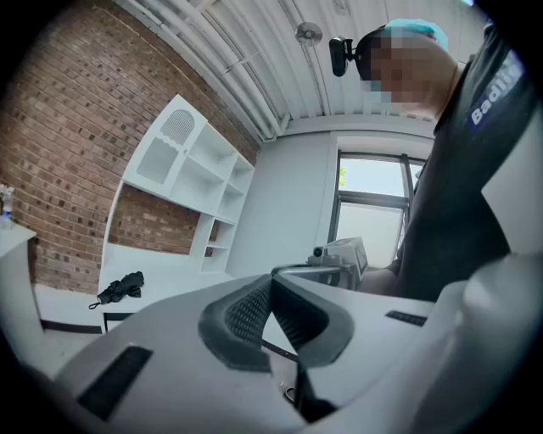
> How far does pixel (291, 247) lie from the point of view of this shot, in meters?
1.3m
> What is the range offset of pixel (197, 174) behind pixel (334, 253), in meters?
0.8m
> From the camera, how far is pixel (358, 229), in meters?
1.3m
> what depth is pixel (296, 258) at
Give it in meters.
1.2m
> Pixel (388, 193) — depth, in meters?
1.2m
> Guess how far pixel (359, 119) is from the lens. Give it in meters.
1.2m
